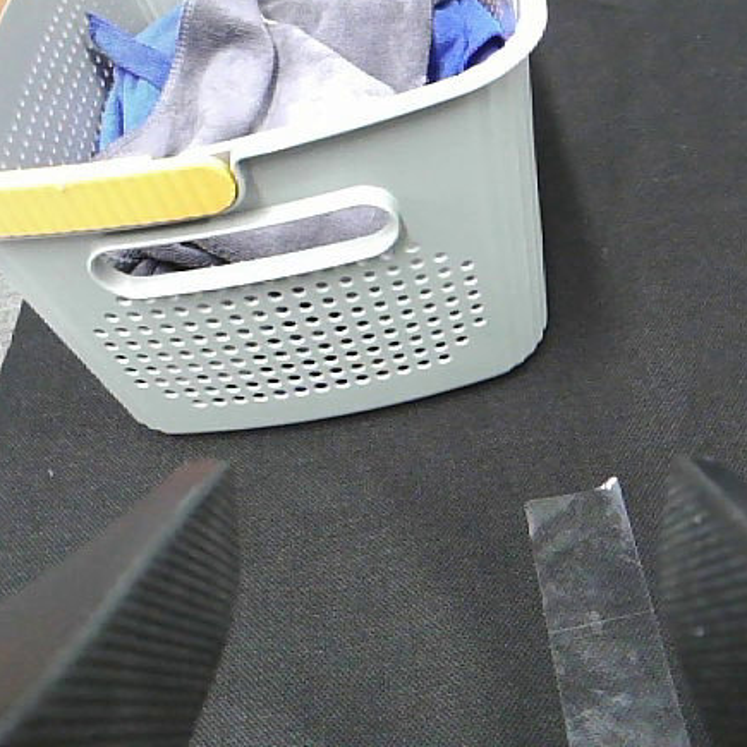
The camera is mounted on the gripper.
The sideways and vertical offset from the gripper's axis to the bright blue cloth at <467, 26> is 19 mm right and 43 mm up.
I need to move sideways to line up with the large grey-lavender microfibre towel at <304, 62>, and the move is 76 mm left.
Measured at the fingertips, my distance to the grey perforated plastic basket at <349, 337> is 274 mm.
